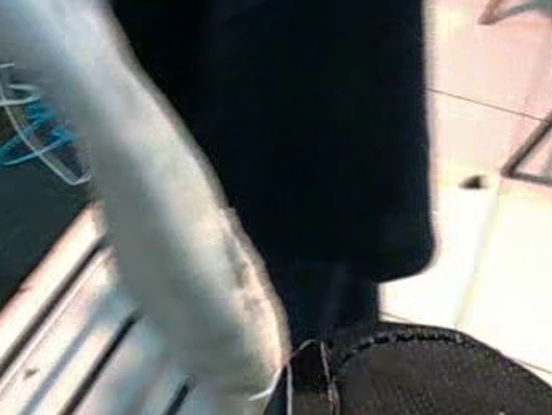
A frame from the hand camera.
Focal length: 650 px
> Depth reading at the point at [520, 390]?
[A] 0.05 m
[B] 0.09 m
[B]
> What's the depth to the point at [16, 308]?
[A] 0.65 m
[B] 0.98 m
[B]
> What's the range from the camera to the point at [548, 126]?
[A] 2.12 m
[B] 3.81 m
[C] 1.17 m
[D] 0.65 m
[C]
